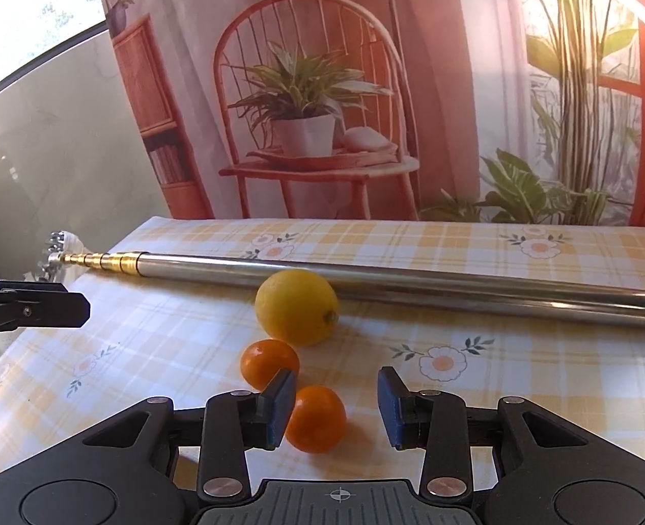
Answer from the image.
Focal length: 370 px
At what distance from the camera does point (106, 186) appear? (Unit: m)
1.175 metres
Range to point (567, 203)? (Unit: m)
0.536 metres
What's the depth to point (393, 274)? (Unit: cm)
27.9 centimetres
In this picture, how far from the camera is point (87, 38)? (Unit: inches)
36.5 inches
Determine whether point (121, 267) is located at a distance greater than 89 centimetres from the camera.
no
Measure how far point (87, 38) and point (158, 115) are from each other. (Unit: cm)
53.0 centimetres
